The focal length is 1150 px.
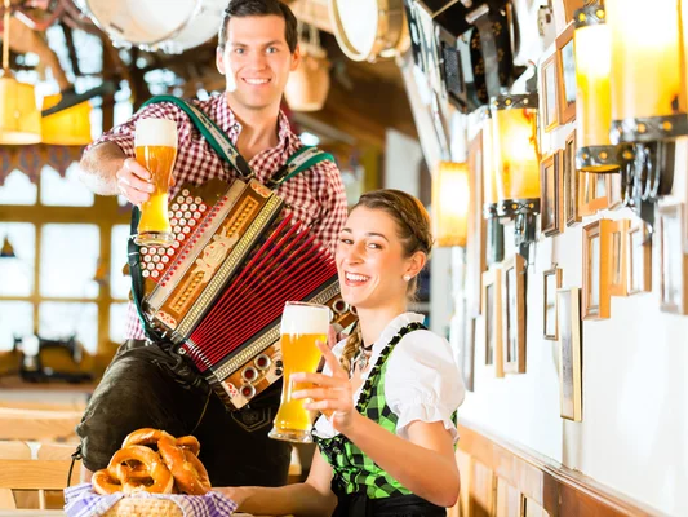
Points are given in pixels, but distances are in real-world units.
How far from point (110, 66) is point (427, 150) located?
27.5 ft

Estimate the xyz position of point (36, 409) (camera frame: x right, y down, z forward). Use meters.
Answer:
(-1.61, 0.79, 6.03)

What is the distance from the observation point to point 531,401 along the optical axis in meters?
3.10

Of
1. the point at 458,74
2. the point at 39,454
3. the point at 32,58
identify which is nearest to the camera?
the point at 39,454

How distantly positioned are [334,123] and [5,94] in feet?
35.3

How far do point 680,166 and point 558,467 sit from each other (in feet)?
3.39

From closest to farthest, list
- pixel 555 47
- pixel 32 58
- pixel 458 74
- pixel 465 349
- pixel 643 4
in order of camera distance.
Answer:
pixel 643 4
pixel 555 47
pixel 458 74
pixel 465 349
pixel 32 58

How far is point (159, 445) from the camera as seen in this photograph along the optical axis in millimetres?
1985

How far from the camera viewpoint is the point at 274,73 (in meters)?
2.91

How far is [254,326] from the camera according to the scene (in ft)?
8.96

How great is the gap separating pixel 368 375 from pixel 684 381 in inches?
26.0

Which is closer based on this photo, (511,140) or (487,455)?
(511,140)

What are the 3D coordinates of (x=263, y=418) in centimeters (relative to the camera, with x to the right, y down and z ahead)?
(-19, 39, 279)

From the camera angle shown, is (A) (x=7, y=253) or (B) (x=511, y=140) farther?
(A) (x=7, y=253)

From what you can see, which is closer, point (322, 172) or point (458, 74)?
point (322, 172)

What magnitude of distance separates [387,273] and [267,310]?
50 centimetres

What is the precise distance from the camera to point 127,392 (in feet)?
8.57

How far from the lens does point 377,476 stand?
220 cm

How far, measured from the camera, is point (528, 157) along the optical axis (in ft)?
9.61

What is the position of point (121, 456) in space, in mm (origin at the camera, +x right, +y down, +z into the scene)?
(-380, 339, 1968)

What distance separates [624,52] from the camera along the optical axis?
1741mm

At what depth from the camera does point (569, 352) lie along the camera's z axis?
2.48m

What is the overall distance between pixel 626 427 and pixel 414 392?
390 mm
